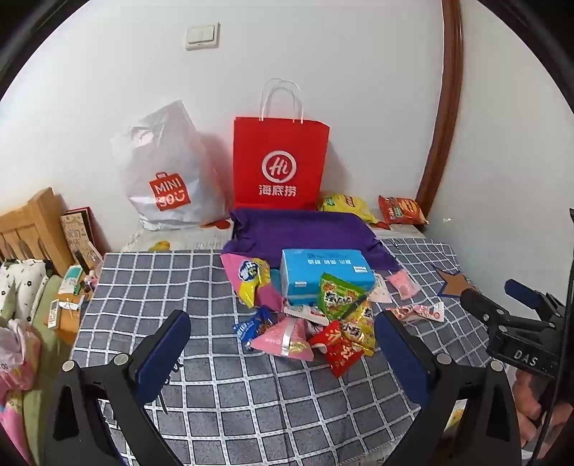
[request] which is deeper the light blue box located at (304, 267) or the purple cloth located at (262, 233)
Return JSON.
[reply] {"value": "purple cloth"}
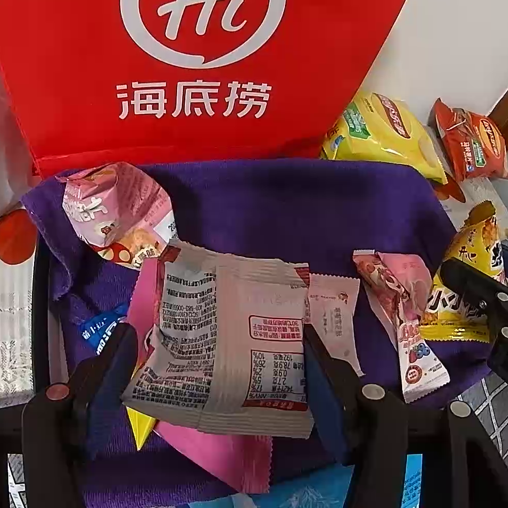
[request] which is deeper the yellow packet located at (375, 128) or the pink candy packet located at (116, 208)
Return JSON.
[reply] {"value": "yellow packet"}
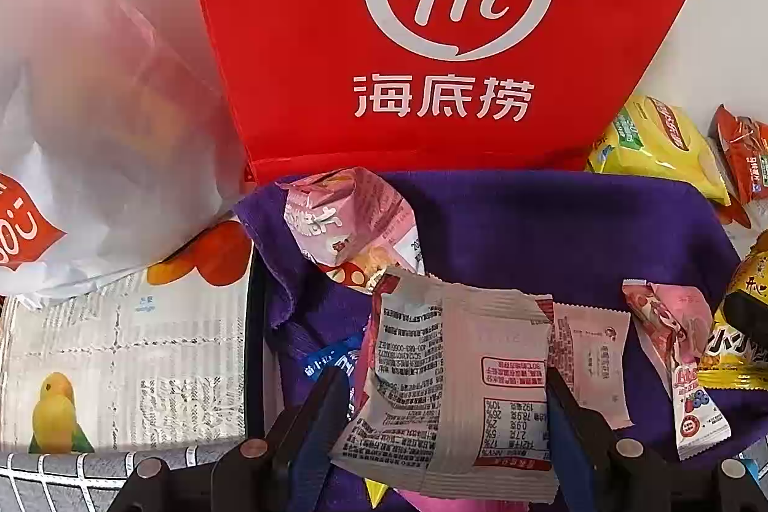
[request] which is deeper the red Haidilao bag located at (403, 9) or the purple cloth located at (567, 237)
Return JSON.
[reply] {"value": "purple cloth"}
